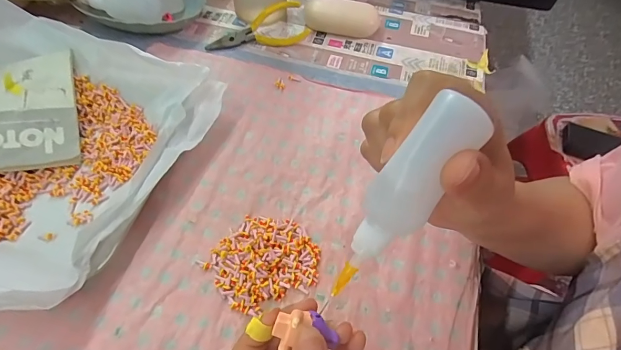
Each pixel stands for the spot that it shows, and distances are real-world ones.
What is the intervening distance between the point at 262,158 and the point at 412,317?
0.194 m

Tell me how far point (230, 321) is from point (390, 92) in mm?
292

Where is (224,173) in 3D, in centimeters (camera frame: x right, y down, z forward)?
(-8.2, -0.1, 35.9)

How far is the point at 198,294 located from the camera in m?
0.296

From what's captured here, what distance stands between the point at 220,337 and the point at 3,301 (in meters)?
0.137

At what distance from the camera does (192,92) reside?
375 millimetres

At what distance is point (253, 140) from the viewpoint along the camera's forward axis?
38.5 centimetres

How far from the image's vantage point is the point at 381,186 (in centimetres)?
15.6

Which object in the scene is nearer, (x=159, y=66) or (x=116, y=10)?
(x=159, y=66)

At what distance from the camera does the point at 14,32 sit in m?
0.418

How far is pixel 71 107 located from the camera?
1.226 feet

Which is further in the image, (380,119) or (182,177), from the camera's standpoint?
(182,177)

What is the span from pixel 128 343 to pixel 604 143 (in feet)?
2.877

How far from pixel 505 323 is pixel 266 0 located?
1.572 feet

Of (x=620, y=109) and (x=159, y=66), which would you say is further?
(x=620, y=109)

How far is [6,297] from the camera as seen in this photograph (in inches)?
9.13

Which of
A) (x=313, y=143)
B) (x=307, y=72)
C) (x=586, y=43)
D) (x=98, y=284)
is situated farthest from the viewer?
(x=586, y=43)

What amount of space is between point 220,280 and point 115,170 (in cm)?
15.0

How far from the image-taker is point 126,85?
396mm

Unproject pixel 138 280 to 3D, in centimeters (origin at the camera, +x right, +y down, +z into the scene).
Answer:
(-13.7, 8.4, 30.0)

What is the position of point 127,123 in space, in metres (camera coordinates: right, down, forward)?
(-0.180, -0.051, 0.370)

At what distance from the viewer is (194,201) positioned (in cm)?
34.0

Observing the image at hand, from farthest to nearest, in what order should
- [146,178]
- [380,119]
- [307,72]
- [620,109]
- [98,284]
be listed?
[620,109], [307,72], [146,178], [98,284], [380,119]
